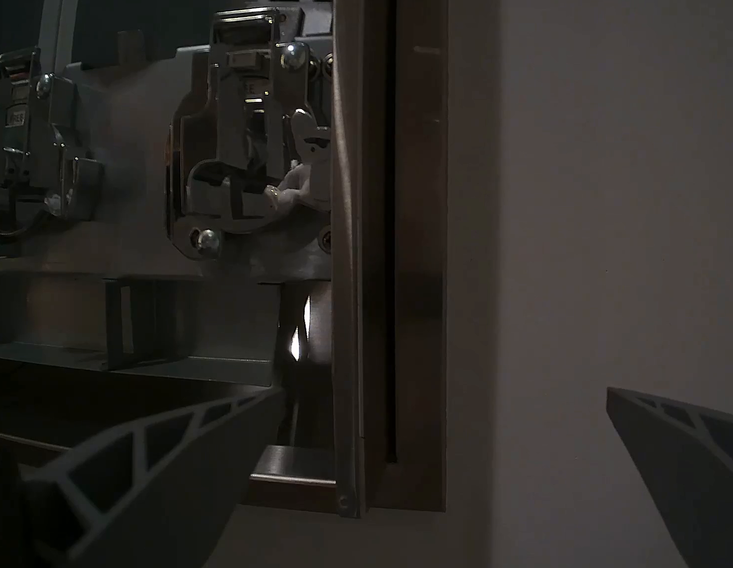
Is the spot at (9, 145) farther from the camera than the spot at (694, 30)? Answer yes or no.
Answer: Yes.
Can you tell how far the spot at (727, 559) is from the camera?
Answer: 6.2 centimetres.
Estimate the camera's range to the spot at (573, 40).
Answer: 20.4 centimetres.
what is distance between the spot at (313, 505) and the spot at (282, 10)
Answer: 20.7 centimetres.
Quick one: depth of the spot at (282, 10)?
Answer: 20.3 centimetres.
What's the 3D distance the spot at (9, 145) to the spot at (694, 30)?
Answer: 32.7 centimetres.
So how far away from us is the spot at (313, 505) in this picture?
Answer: 19.5 centimetres.
